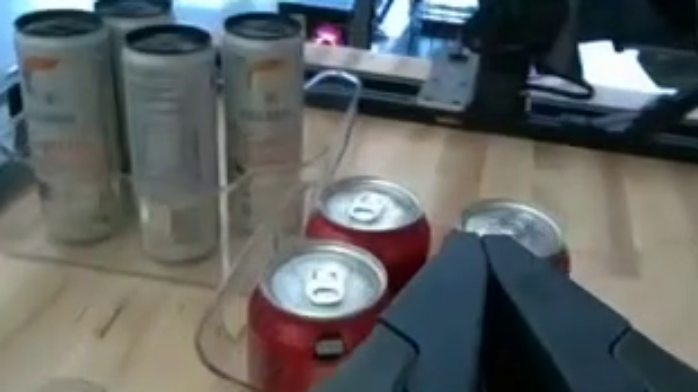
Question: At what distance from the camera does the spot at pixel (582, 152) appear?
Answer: 714 millimetres

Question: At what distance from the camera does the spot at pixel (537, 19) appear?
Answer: 675 millimetres

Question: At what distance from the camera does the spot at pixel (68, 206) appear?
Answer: 526 millimetres

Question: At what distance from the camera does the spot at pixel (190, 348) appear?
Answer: 468 millimetres

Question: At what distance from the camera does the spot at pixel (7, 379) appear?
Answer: 444 millimetres

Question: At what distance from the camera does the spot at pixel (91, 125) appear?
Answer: 500 millimetres

